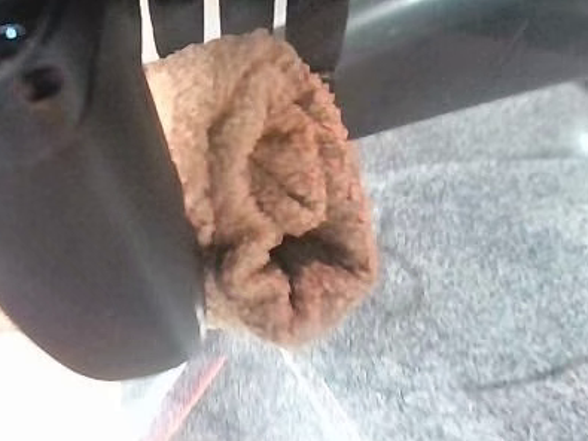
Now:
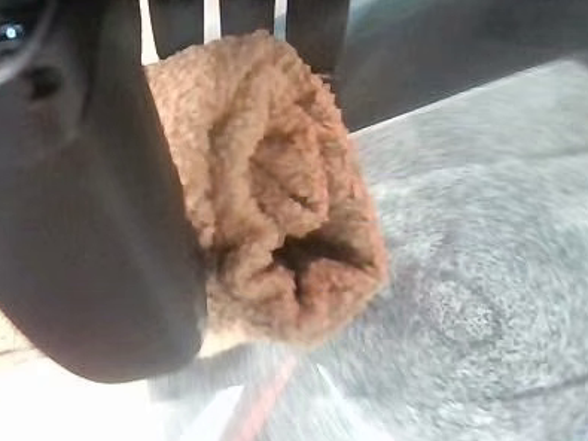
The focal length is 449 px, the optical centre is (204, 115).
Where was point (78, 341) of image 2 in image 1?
on the gripper
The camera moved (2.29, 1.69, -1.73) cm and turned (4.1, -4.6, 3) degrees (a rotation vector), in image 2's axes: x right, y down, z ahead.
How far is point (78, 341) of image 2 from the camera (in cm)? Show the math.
Same point in image 1: it moves with the camera, so can't triangulate
Estimated depth ≈ 8.3 cm
